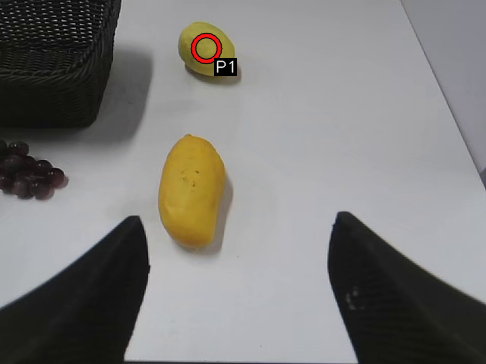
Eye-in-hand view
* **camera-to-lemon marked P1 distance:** 47 cm
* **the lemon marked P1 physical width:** 7 cm
